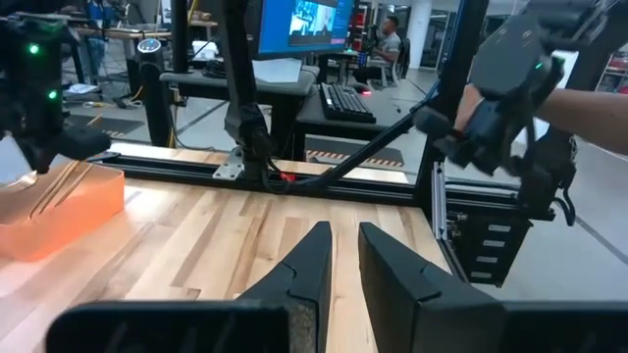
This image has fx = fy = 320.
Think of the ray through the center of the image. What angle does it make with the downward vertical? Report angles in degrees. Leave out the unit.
63

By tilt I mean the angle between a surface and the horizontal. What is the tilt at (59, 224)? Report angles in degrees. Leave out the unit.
87

